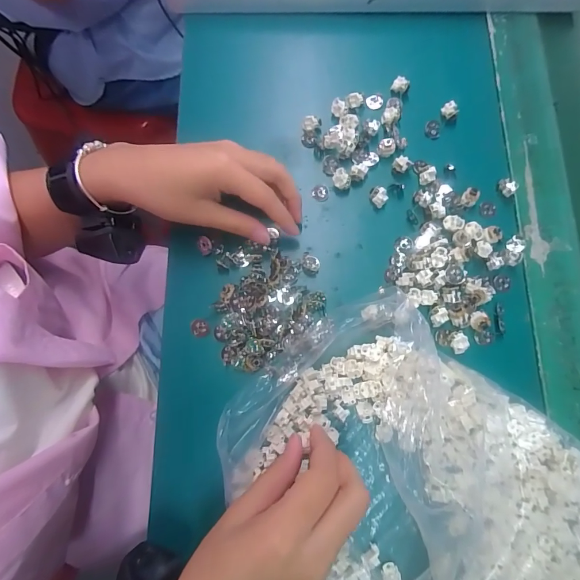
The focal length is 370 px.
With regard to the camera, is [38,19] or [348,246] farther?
[38,19]

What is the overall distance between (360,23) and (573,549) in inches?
19.40

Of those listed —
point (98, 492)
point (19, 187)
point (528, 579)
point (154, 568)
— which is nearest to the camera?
point (154, 568)

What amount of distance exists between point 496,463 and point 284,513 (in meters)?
0.17

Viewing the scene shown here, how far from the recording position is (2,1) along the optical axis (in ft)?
1.58

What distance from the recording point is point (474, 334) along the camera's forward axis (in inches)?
11.97

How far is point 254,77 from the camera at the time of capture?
445 mm

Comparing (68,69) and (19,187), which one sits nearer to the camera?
(19,187)

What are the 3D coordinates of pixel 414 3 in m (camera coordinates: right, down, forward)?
(0.123, -0.283, 0.369)

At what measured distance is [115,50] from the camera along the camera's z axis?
0.53 m

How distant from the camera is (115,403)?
1.250 ft

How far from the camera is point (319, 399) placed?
286 mm

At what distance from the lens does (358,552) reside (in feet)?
0.87

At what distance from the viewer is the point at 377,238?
0.33 m

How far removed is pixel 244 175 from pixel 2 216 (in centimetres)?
19.8

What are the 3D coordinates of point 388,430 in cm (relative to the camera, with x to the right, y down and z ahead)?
(7.5, 10.7, 28.1)

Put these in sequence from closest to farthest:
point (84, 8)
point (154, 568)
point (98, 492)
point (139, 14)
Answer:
1. point (154, 568)
2. point (98, 492)
3. point (84, 8)
4. point (139, 14)

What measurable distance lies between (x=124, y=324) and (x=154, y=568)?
252 millimetres

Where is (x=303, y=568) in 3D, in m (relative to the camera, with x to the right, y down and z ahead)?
(0.007, 0.138, 0.183)

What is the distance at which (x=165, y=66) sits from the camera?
57.6cm

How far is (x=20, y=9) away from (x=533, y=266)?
0.65m

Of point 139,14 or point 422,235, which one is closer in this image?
point 422,235

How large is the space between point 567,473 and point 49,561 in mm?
382
